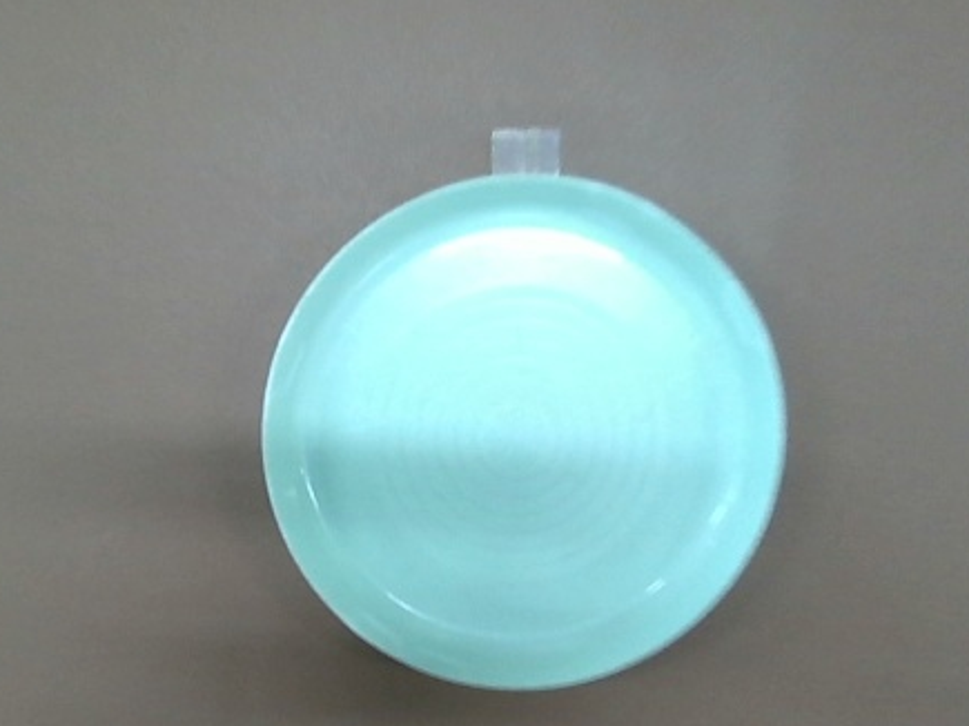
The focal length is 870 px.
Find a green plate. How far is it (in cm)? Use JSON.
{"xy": [524, 426], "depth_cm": 32.2}
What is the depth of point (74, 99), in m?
0.311
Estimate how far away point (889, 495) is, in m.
0.319
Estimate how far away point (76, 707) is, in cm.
35.2
